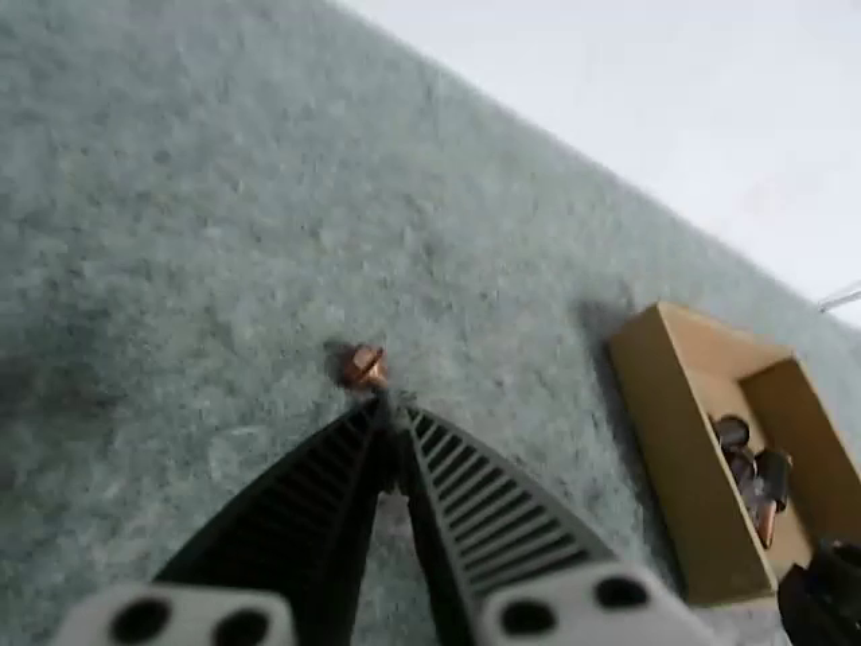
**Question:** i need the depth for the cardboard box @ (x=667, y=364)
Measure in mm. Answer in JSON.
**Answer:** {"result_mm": 312}

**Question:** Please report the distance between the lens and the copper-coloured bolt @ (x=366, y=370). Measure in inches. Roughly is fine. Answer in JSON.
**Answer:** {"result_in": 9}

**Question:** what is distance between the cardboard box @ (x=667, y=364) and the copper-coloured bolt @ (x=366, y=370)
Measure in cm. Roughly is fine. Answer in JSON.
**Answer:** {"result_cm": 17}

